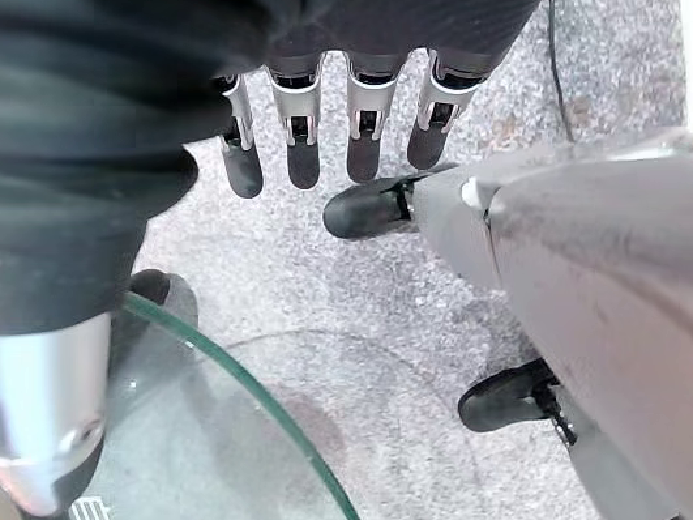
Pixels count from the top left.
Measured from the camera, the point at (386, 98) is 6 in away.
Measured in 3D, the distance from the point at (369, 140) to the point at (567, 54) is 20 in.
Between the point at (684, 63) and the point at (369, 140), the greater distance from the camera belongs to the point at (684, 63).
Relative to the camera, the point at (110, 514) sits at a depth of 9 in.
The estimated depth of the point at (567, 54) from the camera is 22 in.
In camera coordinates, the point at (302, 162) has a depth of 6 in.
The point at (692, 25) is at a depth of 21 in.
